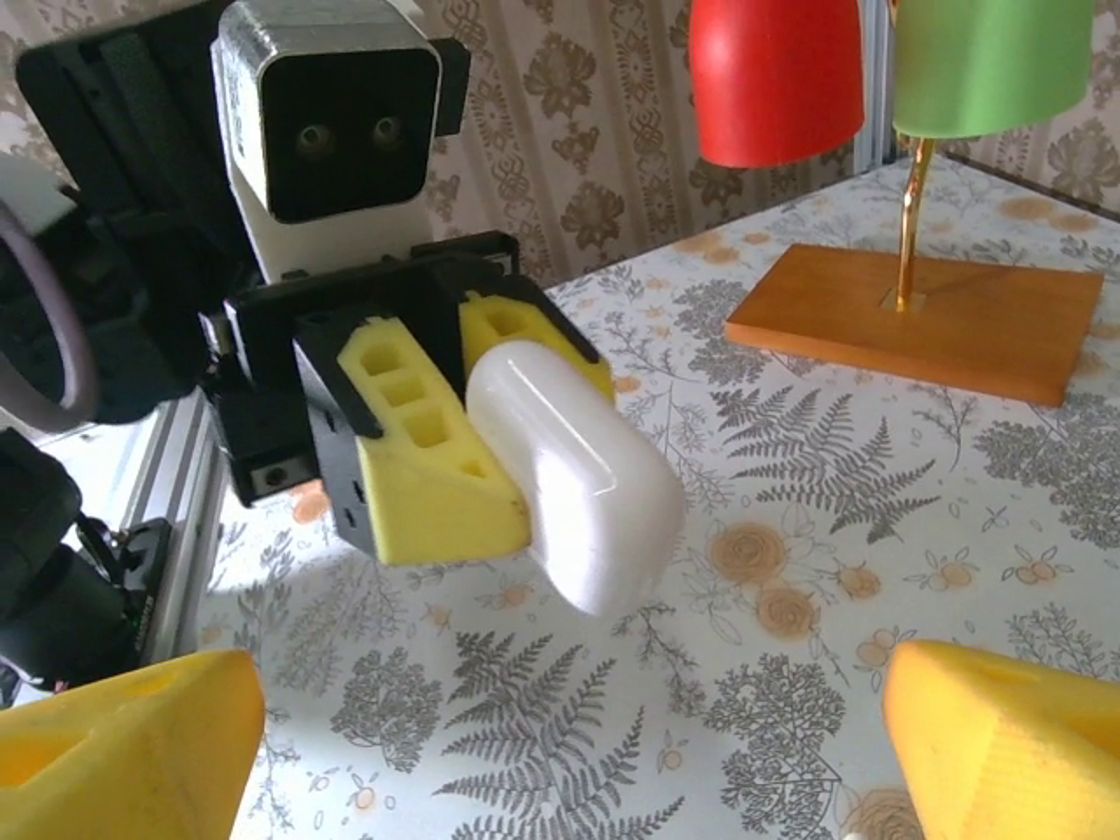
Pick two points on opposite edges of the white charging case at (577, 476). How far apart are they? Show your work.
True size ≈ 5.9 cm
Edge pixels: (490, 349), (654, 587)
Size in pixels = sqrt((654 - 490)^2 + (587 - 349)^2) = 289 px
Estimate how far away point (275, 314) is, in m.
0.172
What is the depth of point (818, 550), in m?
0.357
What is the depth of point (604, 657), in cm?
34.1
